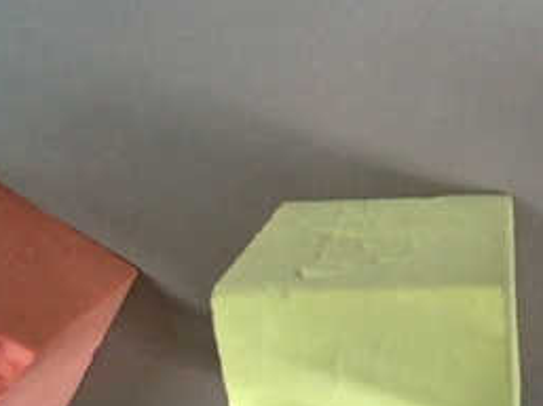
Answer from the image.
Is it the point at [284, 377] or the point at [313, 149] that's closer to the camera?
The point at [284, 377].
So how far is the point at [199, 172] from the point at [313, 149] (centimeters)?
3.4 centimeters.
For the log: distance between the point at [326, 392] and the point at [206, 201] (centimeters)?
7.9 centimeters.
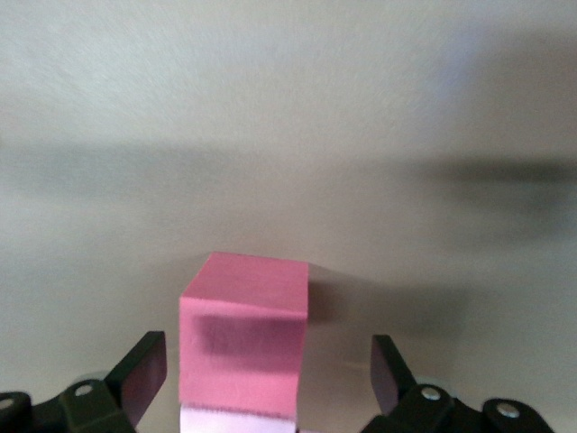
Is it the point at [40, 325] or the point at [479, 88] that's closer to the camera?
The point at [479, 88].
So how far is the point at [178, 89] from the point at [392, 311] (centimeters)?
18.2 centimeters.
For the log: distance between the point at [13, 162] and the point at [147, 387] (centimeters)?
16.3 centimeters.
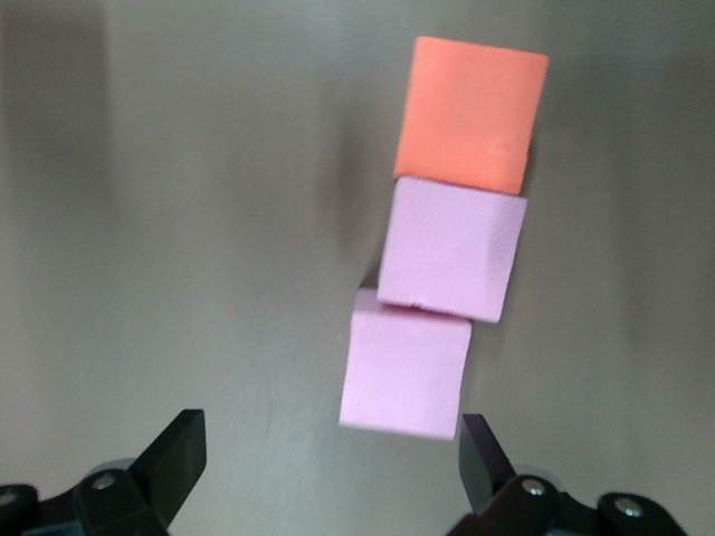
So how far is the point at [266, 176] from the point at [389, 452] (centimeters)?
19.4 centimeters.
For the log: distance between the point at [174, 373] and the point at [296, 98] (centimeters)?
19.2 centimeters.
